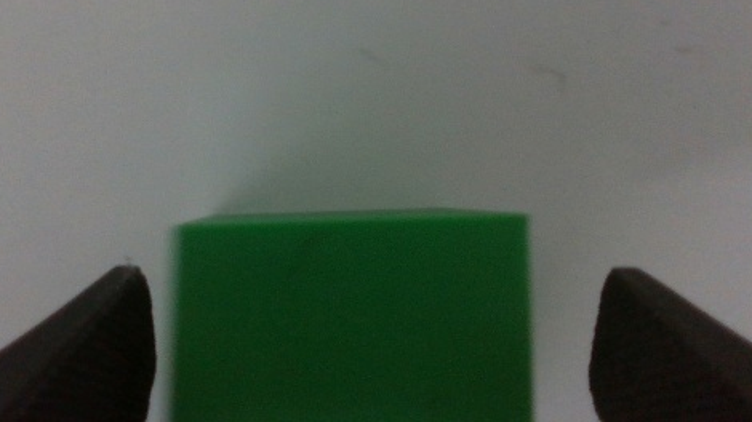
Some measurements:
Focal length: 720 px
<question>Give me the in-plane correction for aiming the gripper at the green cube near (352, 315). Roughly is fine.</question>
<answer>0.00 m to the left, 0.01 m up</answer>
